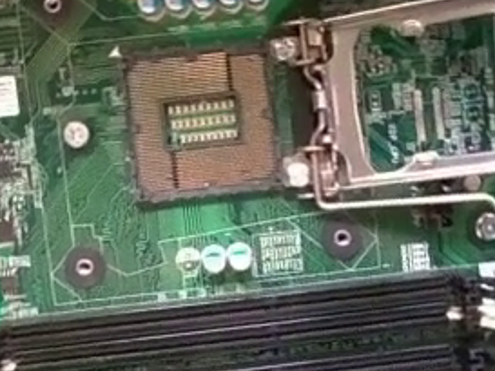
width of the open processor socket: 0.04 m
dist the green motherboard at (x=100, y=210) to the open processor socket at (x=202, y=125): 0.04 m
